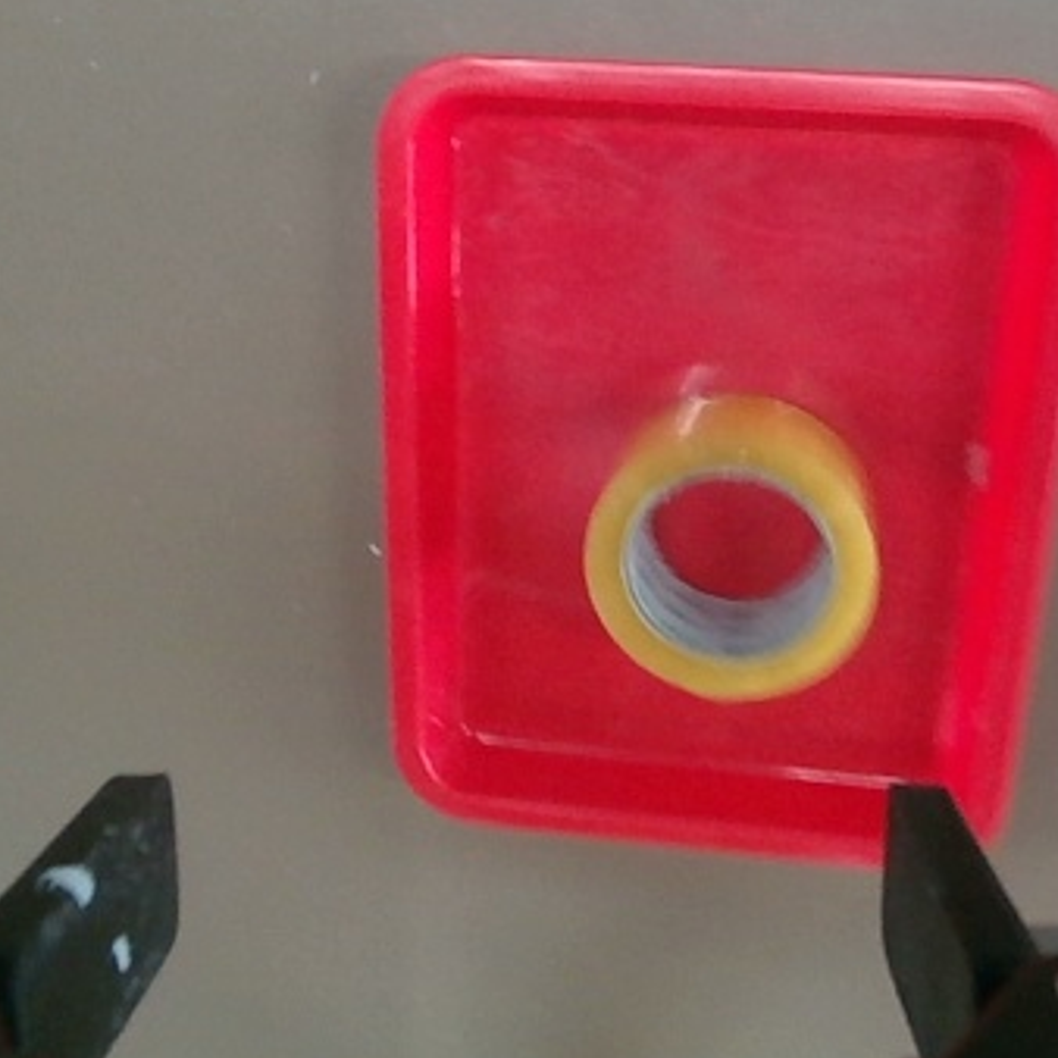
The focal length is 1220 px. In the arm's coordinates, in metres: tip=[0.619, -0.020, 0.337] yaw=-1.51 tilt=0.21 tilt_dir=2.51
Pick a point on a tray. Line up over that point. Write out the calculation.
Tray: pixel (430, 399)
Spot straight below the gripper: (696, 291)
Offset right in the image ~ -0.108 m
Offset up in the image ~ -0.043 m
Image right, in the arm's axes = (cos(yaw), sin(yaw)) = (cos(-1.51), sin(-1.51)) = (0.061, -0.998)
Image up, in the arm's axes = (-sin(yaw), cos(yaw)) = (0.998, 0.061)
Move = offset right * image right + offset up * image up = -0.108 * (0.061, -0.998) + (-0.043) * (0.998, 0.061) = (-0.050, 0.105) m
New position = tip + move = (0.619, -0.020) + (-0.050, 0.105) = (0.569, 0.085) m
Length of the move = sqrt((-0.050)**2 + 0.105**2) = 0.116 m
Lined up to begin with (within 0.02 m)? 0.116 >= 0.02, so no
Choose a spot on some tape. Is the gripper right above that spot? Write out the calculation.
Tape: pixel (737, 546)
Spot straight below the gripper: (696, 291)
Offset right in the image ~ 0.017 m
Offset up in the image ~ -0.111 m
Image right, in the arm's axes = (cos(yaw), sin(yaw)) = (cos(-1.51), sin(-1.51)) = (0.061, -0.998)
Image up, in the arm's axes = (-sin(yaw), cos(yaw)) = (0.998, 0.061)
Move = offset right * image right + offset up * image up = 0.017 * (0.061, -0.998) + (-0.111) * (0.998, 0.061) = (-0.110, -0.024) m
New position = tip + move = (0.619, -0.020) + (-0.110, -0.024) = (0.509, -0.044) m
Length of the move = sqrt((-0.110)**2 + (-0.024)**2) = 0.113 m
Lined up (within 0.02 m)? 0.113 >= 0.02, so no
